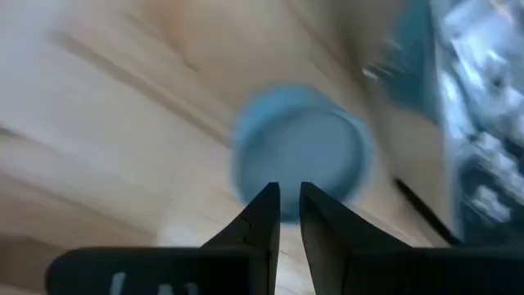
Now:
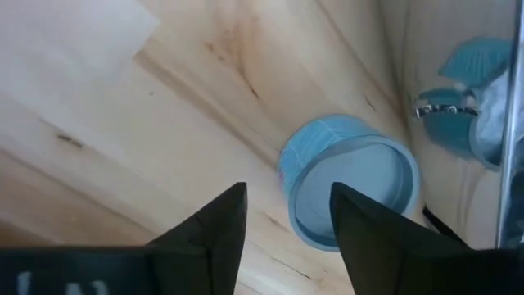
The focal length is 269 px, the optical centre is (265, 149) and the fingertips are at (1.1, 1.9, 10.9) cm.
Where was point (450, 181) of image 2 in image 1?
[419, 146]
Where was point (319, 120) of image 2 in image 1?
[265, 91]
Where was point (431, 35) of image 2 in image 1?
out of view
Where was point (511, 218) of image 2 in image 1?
[462, 180]
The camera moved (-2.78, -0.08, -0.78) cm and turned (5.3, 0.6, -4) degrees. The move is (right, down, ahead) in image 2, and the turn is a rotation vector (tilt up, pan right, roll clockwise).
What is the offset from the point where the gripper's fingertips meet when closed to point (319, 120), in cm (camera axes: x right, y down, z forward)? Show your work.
In image 1: (265, 91)
Lens distortion: small
Without the rotation = (265, 91) rotated by (-5.3, -0.6, 4) degrees = (265, 117)
Shift in x = 265 - 319 = -54 px
Pixels from centre = 265 - 265 = 0 px
Depth = (focal length * move right - pixels from centre * move ahead) / shift = (269 * (-2.78) - 0 * (-0.78)) / (-54) = (-747.82 - 0) / (-54) = -747.82 / (-54) = 13.8 cm
Right of the camera = (x - centre x) * depth / focal length = (319 - 265) * 13.8 / 269 = 2.8 cm
Down from the camera = (y - centre y) * depth / focal length = (120 - 149) * 13.8 / 269 = -1.5 cm
Offset = (right, down, depth) - fingertips = (2.8, -1.5, 13.8) - (1.1, 1.9, 10.9) = (1.7, -3.4, 2.9) cm
Would the fingertips close on that exact spot? no
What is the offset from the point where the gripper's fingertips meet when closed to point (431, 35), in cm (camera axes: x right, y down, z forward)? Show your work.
In image 1: out of view, so can't triangulate
Estimated depth ~ 9.6 cm
Right of the camera = (x - centre x) * depth / focal length = (431 - 265) * 9.6 / 269 = 5.9 cm
Down from the camera = (y - centre y) * depth / focal length = (35 - 149) * 9.6 / 269 = -4.1 cm
Offset = (right, down, depth) - fingertips = (5.9, -4.1, 9.6) - (1.1, 1.9, 10.9) = (4.8, -6.0, -1.3) cm
Would the fingertips close on that exact spot? no
